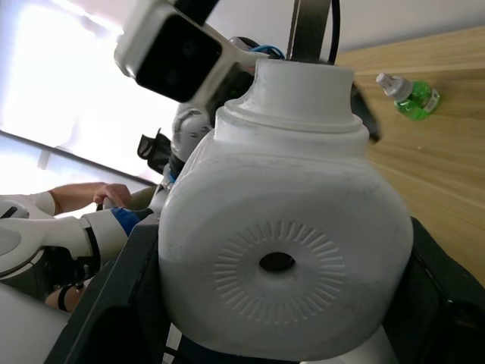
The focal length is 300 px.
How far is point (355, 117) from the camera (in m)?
0.07
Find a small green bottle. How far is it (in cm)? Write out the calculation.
Location: (417, 98)
Endpoints: (384, 73), (431, 112)
Size in the image = sqrt((431 - 384)**2 + (112 - 73)**2) = 61 px
Real size ~ 7.8 cm
Distance = focal length * real size / size in the image = 300 * 7.8 / 61 = 38.4 cm
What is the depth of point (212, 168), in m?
0.06
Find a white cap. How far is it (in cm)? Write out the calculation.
Location: (398, 87)
Endpoints: (376, 77), (409, 94)
Size in the image = sqrt((409 - 376)**2 + (94 - 77)**2) = 37 px
Real size ~ 4.5 cm
Distance = focal length * real size / size in the image = 300 * 4.5 / 37 = 36.5 cm
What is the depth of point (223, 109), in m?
0.07
